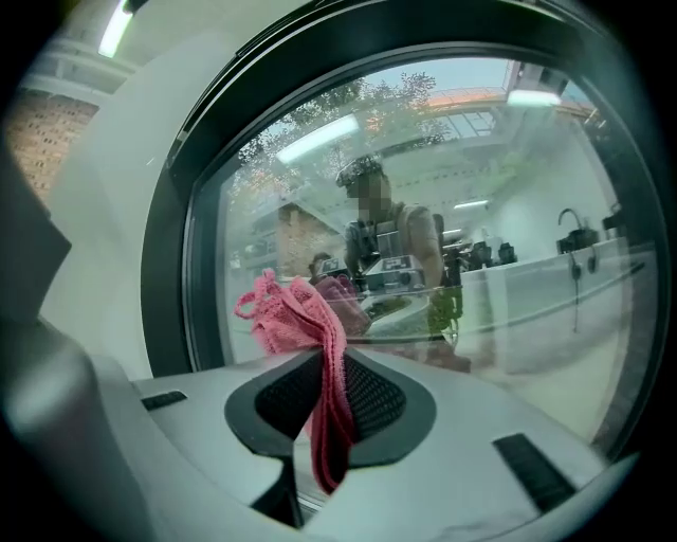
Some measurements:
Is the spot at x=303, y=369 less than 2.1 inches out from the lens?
Nope.

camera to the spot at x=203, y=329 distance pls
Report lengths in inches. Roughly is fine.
12 inches.

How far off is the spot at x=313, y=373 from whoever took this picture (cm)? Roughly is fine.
9 centimeters.

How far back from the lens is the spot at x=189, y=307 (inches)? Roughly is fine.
11 inches.

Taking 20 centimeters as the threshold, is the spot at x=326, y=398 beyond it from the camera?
Nope.

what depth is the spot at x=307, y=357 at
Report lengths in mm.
90 millimeters.

